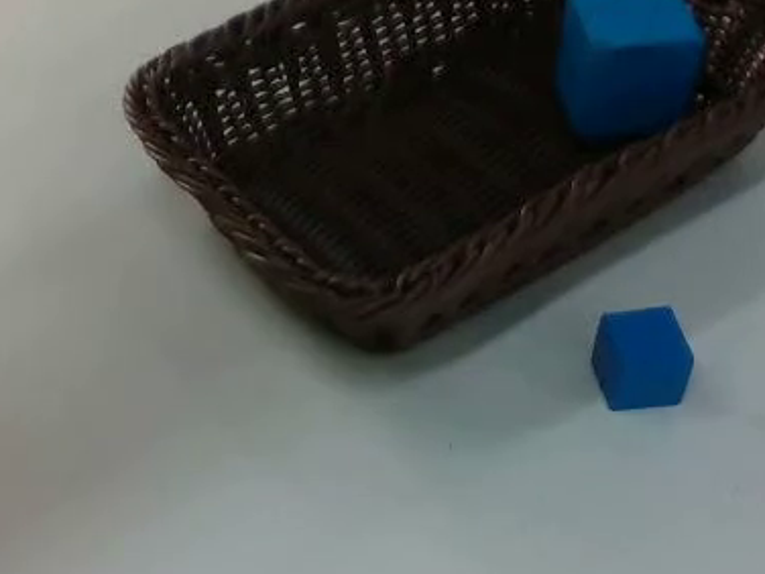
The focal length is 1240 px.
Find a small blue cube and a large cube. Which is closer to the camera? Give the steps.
Small blue cube: pixel (641, 355), depth: about 49.5 cm
Large cube: pixel (629, 55), depth: about 56.4 cm
Compare the depths: 49.5 < 56.4
Closer: small blue cube
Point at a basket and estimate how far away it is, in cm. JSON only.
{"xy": [310, 269], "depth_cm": 48.6}
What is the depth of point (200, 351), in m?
0.545
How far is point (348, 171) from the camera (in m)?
0.602
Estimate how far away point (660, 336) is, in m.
0.499
